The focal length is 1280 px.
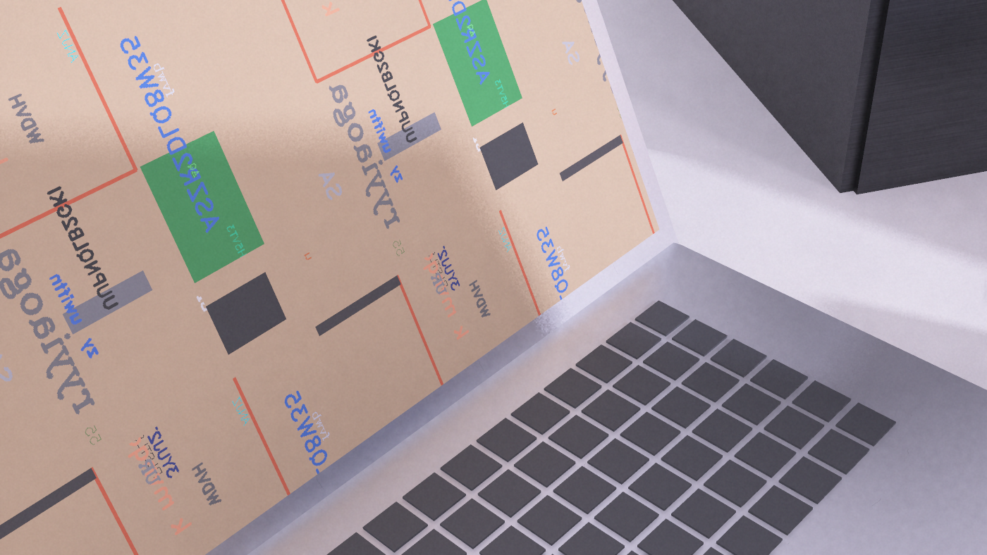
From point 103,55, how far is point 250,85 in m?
0.052

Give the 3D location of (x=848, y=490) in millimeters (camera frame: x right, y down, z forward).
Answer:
(126, 75, 452)

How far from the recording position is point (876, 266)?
574 millimetres

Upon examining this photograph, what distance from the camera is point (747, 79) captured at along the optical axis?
0.705 meters

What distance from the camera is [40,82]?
0.389 m

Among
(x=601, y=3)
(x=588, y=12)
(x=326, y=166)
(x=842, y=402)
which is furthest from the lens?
(x=601, y=3)

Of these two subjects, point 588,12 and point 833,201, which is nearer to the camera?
point 588,12

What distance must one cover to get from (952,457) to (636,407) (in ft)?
0.380

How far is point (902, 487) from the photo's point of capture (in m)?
0.452

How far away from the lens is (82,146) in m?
0.397

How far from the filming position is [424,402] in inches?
19.07

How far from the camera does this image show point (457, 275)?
0.493 metres

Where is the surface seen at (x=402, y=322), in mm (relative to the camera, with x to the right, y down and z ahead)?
(-34, 17, 477)

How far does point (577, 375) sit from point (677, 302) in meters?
0.064

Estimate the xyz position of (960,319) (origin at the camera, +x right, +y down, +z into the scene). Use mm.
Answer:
(199, 18, 543)

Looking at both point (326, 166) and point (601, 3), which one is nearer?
point (326, 166)

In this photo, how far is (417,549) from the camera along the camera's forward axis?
17.14 inches

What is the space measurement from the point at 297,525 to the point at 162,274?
10.1 centimetres

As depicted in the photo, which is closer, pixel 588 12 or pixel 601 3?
pixel 588 12

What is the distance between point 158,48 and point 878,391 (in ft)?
0.962

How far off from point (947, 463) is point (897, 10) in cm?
21.1

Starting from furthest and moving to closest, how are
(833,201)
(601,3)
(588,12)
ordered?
(601,3), (833,201), (588,12)

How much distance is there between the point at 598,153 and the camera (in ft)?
1.776
